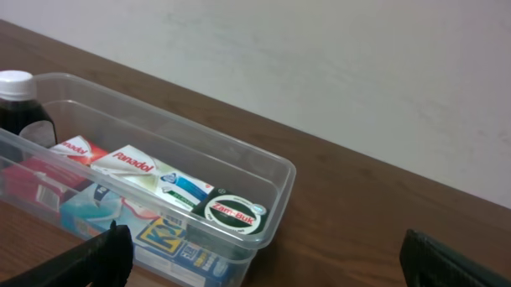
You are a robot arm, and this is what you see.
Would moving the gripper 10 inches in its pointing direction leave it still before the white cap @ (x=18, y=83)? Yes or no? No
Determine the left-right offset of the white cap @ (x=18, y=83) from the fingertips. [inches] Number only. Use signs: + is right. -9.7
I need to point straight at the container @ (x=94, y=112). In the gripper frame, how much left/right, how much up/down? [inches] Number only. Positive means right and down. (-8.8, 1.2)
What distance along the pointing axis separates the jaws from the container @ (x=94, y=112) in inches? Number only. 10.4
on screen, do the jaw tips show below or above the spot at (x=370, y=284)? Above
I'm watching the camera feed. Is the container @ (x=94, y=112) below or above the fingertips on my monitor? Above
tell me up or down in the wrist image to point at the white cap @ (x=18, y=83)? up
